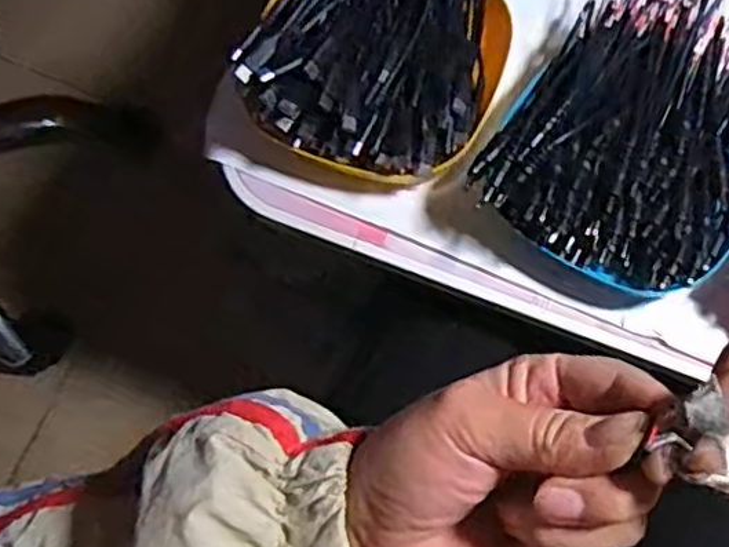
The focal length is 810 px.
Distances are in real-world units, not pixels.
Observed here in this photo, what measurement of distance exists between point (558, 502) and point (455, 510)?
3.8cm

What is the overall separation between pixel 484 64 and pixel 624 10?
0.08 m

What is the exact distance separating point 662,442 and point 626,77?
0.861 ft

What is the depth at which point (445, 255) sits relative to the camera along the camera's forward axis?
1.467 ft

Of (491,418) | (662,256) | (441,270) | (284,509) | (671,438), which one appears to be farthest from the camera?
(441,270)

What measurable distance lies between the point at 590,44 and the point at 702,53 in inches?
2.33

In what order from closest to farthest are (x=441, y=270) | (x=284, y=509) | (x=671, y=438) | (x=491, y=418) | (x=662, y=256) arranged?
(x=671, y=438), (x=491, y=418), (x=284, y=509), (x=662, y=256), (x=441, y=270)

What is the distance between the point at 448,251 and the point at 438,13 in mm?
130

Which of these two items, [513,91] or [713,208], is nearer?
[713,208]

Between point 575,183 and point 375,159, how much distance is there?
107mm

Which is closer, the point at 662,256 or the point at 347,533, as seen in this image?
the point at 347,533

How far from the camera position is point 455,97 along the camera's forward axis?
16.94 inches

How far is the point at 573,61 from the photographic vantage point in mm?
427

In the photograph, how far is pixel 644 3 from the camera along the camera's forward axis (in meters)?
0.43

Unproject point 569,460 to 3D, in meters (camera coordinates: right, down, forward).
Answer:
(0.058, 0.053, 0.219)

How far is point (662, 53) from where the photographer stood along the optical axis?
41.5 centimetres

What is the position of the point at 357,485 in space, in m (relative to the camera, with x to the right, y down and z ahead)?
(-0.002, 0.068, 0.257)

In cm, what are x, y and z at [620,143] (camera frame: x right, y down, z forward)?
(12.5, -6.3, 38.7)

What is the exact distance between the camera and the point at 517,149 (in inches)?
15.89

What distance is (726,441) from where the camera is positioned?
191 millimetres

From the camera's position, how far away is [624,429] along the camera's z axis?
208 millimetres

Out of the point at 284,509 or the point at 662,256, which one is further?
the point at 662,256

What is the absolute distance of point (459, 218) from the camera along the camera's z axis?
0.45 meters
